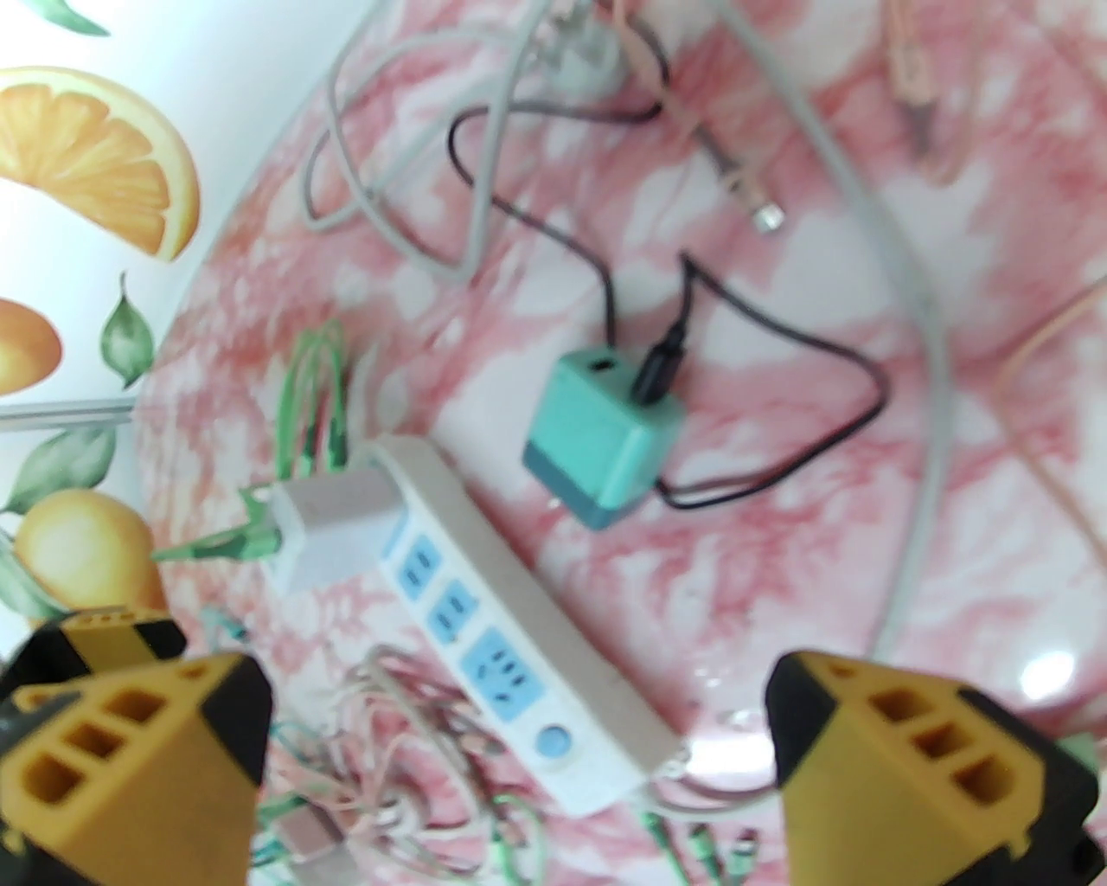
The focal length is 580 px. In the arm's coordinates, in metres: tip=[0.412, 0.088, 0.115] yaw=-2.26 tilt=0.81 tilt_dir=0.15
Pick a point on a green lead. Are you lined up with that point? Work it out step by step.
Green lead: pixel (217, 544)
Spot straight below the gripper: (734, 573)
Gap right in the picture ≈ -0.159 m
Gap up in the picture ≈ 0.006 m
Picture right, in the arm's axes = (cos(yaw), sin(yaw)) = (cos(-2.26), sin(-2.26)) = (-0.636, -0.772)
Picture up, in the arm's axes = (-sin(yaw), cos(yaw)) = (0.772, -0.636)
Move = gap right × picture right + gap up × picture up = -0.159 × (-0.636, -0.772) + 0.006 × (0.772, -0.636) = (0.106, 0.119) m
New position = tip + move = (0.412, 0.088) + (0.106, 0.119) = (0.518, 0.207) m
Distance to move = √(0.106² + 0.119²) = 0.159 m
Lined up (within 0.02 m)? 0.159 ≥ 0.02, so no
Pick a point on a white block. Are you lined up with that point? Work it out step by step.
White block: pixel (333, 520)
Spot straight below the gripper: (734, 573)
Gap right in the picture ≈ -0.132 m
Gap up in the picture ≈ 0.016 m
Picture right, in the arm's axes = (cos(yaw), sin(yaw)) = (cos(-2.26), sin(-2.26)) = (-0.636, -0.772)
Picture up, in the arm's axes = (-sin(yaw), cos(yaw)) = (0.772, -0.636)
Move = gap right × picture right + gap up × picture up = -0.132 × (-0.636, -0.772) + 0.016 × (0.772, -0.636) = (0.096, 0.092) m
New position = tip + move = (0.412, 0.088) + (0.096, 0.092) = (0.508, 0.180) m
Distance to move = √(0.096² + 0.092²) = 0.133 m
Lined up (within 0.02 m)? 0.133 ≥ 0.02, so no
